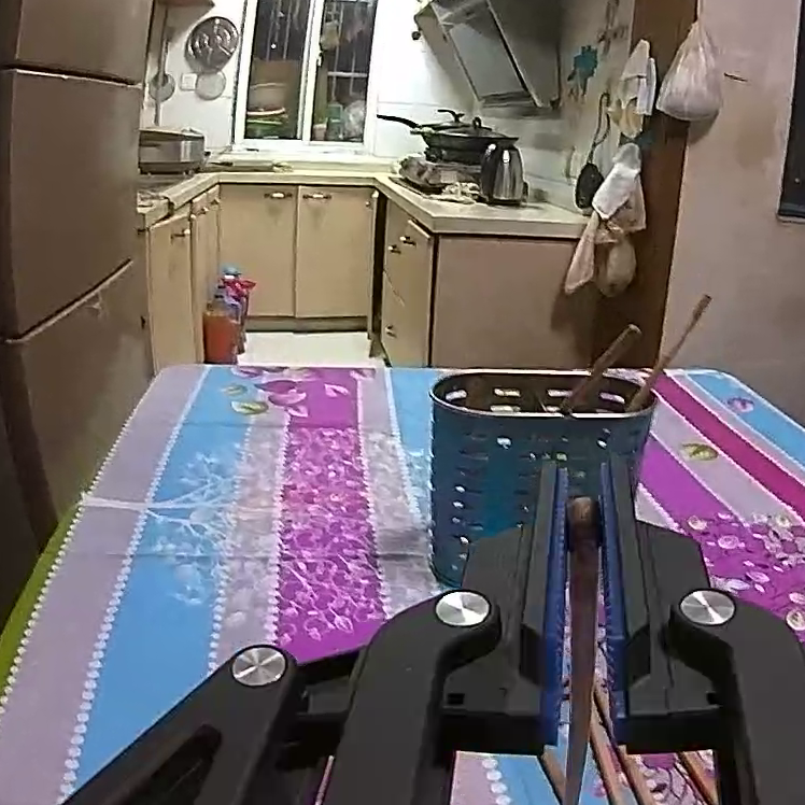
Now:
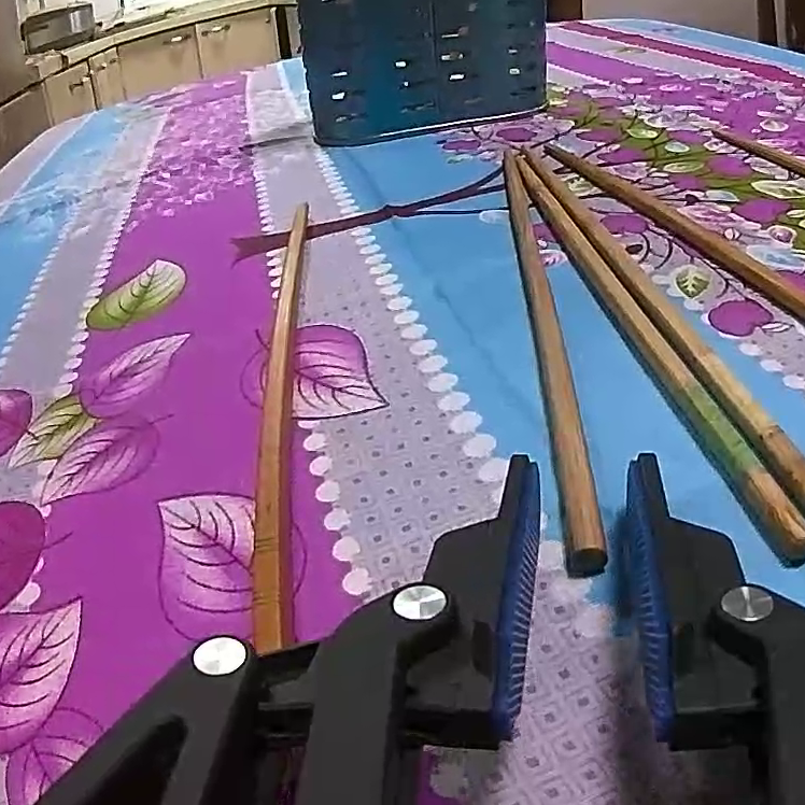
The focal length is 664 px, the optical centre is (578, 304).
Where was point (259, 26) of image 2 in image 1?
[359, 205]
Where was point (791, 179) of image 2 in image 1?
hidden
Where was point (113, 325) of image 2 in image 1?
hidden
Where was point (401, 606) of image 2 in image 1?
out of view
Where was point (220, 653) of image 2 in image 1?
out of view
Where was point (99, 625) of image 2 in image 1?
out of view
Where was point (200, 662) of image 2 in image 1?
out of view
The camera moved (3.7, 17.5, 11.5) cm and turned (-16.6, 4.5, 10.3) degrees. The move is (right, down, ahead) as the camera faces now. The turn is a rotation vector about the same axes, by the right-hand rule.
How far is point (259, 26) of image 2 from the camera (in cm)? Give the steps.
Same point in image 1: (359, 205)
Lens distortion: too large to triangulate
Depth ≈ 256.7 cm
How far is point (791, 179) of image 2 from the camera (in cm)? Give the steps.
Same point in image 1: hidden, so can't triangulate
Depth ≈ 29.2 cm
